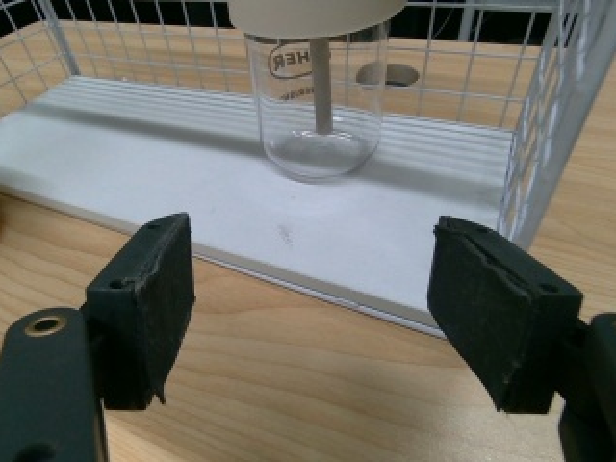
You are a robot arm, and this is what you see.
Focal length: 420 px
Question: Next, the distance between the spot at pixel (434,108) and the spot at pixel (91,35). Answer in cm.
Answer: 45.2

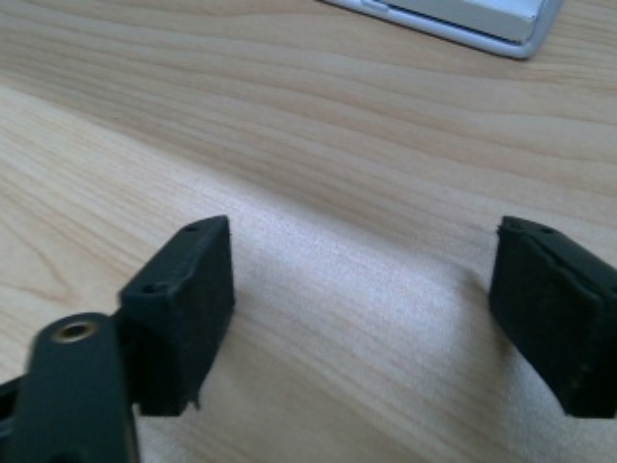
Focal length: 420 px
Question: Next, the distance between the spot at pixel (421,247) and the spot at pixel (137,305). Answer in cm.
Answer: 7.4

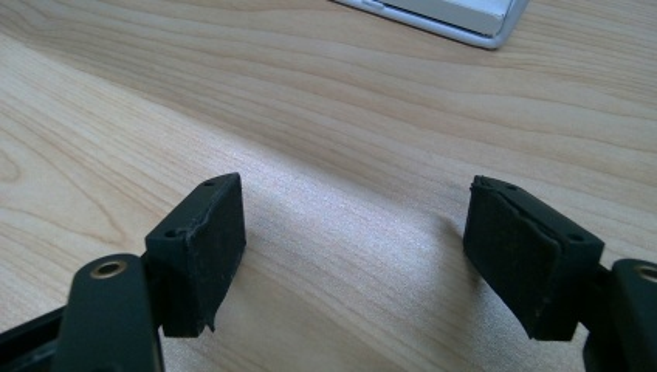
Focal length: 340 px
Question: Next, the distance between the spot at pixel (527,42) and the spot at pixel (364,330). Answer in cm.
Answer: 14.3

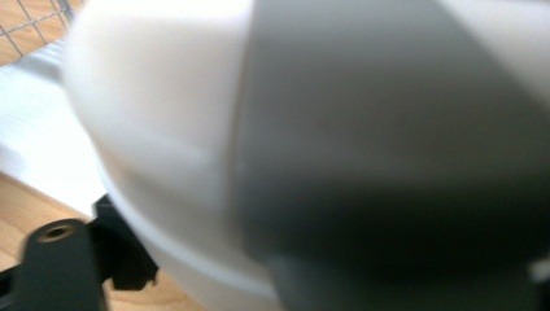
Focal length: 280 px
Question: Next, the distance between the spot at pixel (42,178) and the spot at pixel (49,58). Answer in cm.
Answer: 15.4

